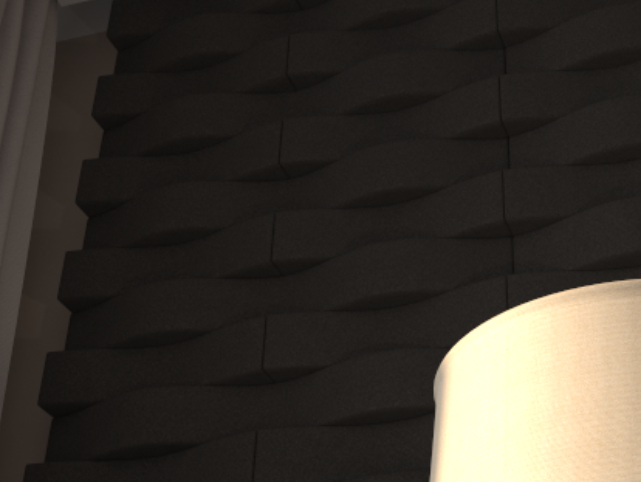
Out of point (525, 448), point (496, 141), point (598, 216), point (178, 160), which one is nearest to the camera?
point (525, 448)

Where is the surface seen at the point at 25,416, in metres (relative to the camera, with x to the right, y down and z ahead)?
(-0.50, 0.30, 2.42)

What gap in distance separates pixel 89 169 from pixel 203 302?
414 mm

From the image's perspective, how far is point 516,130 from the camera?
89.3 inches

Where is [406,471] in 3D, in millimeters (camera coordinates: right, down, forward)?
(125, 331, 1979)

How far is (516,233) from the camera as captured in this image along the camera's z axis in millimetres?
2168

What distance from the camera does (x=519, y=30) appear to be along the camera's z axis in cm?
235

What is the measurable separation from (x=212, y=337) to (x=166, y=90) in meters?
0.59

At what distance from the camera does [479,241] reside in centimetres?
218

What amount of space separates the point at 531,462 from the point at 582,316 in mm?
142

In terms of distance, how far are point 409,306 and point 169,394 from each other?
16.0 inches

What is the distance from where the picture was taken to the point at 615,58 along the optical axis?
7.37ft

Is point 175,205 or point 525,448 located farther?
point 175,205

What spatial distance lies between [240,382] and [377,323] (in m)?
0.24

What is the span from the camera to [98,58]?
9.32 ft

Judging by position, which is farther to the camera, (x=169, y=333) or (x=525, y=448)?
(x=169, y=333)

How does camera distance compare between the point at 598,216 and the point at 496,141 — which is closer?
the point at 598,216

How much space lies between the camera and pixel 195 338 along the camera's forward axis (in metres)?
2.29

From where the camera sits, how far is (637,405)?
114 centimetres

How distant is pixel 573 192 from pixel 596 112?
15 centimetres

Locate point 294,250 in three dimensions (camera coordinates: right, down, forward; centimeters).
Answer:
(-4, 1, 227)

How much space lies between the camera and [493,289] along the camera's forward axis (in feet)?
6.83

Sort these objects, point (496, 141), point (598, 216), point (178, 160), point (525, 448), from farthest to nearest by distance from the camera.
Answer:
point (178, 160) > point (496, 141) > point (598, 216) > point (525, 448)
